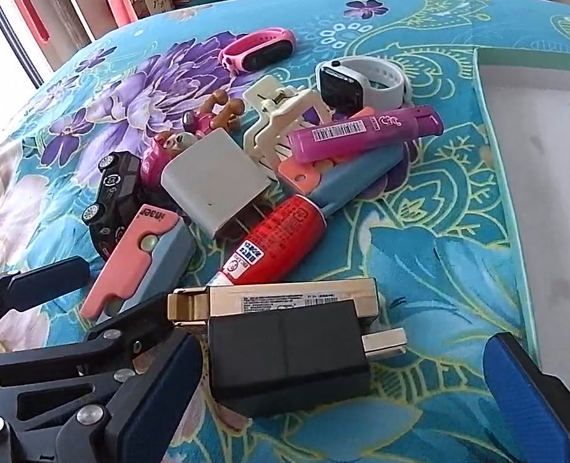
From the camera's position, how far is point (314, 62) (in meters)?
0.275

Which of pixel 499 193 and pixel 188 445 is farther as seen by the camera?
pixel 499 193

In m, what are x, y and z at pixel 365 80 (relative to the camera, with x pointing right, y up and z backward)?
(0.046, 0.090, -0.209)

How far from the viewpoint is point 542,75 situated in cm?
19.4

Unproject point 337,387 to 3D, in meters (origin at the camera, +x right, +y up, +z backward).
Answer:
(0.016, -0.051, -0.116)

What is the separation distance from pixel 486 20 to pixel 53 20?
1.551 metres

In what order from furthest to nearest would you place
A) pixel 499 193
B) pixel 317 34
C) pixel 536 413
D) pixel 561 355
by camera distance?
pixel 317 34
pixel 499 193
pixel 561 355
pixel 536 413

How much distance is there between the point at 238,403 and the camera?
0.115 m

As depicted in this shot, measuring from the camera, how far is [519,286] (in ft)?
0.381

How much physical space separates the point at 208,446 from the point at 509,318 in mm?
134

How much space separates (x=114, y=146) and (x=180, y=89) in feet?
0.247

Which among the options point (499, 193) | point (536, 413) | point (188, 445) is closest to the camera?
point (536, 413)

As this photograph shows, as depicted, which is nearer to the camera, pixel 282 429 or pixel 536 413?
pixel 536 413

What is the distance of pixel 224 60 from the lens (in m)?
0.295

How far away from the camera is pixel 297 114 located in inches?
7.68

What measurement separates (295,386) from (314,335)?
0.056 feet

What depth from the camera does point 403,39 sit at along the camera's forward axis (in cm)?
26.7

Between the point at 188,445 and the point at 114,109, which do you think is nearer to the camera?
the point at 188,445

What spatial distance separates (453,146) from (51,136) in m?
0.355

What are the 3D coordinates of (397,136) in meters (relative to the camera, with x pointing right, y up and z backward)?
(0.055, 0.048, -0.180)

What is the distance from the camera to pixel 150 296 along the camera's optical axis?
167 millimetres

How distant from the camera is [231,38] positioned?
1.133 feet

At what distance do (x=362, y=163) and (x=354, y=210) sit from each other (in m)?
0.024
